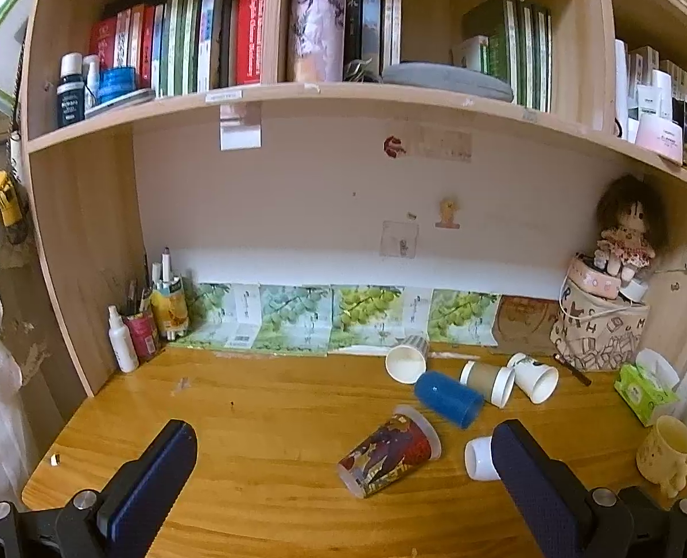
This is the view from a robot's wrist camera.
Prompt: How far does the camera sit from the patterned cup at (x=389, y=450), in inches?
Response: 14.9

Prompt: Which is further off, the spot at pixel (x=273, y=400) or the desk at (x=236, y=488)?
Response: spot at pixel (x=273, y=400)

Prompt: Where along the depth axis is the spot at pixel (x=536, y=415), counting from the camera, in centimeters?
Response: 51.3

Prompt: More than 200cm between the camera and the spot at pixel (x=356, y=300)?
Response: No.

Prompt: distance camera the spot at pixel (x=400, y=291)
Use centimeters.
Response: 73.0

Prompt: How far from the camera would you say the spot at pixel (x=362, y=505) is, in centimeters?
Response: 36.9

